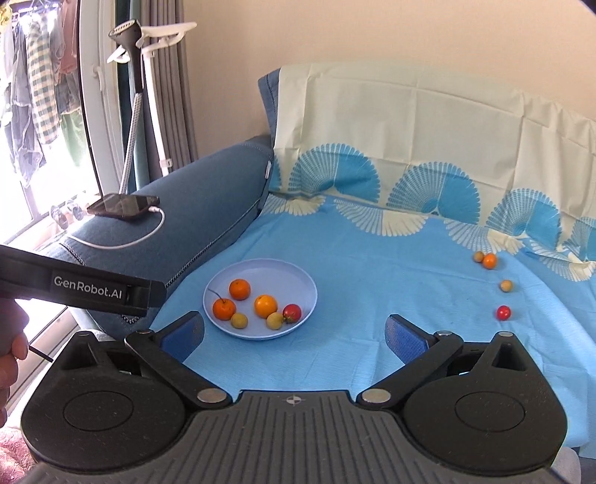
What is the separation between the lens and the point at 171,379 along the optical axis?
0.203 ft

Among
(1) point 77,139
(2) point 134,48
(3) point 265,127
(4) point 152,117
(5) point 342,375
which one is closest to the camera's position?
(5) point 342,375

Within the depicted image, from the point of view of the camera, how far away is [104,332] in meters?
0.350

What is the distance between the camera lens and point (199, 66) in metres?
0.930

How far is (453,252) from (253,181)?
549 millimetres

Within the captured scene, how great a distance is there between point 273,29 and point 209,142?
21.99 inches

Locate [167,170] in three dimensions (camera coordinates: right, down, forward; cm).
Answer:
(-45.6, -28.8, 90.1)

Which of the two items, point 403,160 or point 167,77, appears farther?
point 167,77

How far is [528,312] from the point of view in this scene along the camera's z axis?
0.416 metres

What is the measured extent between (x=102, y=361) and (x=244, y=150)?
0.804 m

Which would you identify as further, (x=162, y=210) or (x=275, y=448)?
(x=162, y=210)

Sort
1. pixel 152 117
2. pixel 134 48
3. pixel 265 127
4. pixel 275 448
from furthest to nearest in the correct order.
pixel 265 127 > pixel 152 117 > pixel 134 48 > pixel 275 448

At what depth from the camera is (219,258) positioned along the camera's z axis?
0.576m

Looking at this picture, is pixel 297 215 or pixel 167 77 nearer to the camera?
pixel 297 215

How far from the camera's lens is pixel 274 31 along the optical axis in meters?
0.761

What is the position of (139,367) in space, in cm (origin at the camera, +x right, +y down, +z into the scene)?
(-5.0, 3.7, 7.3)

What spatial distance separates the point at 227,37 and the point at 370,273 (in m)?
0.999

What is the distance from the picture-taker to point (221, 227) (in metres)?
0.622

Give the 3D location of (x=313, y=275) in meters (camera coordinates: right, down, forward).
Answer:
(0.036, 0.050, 0.556)

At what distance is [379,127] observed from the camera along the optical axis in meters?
0.675

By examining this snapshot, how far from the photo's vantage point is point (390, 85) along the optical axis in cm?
62.3

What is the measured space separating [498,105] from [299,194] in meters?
0.648

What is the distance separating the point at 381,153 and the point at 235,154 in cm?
40.6
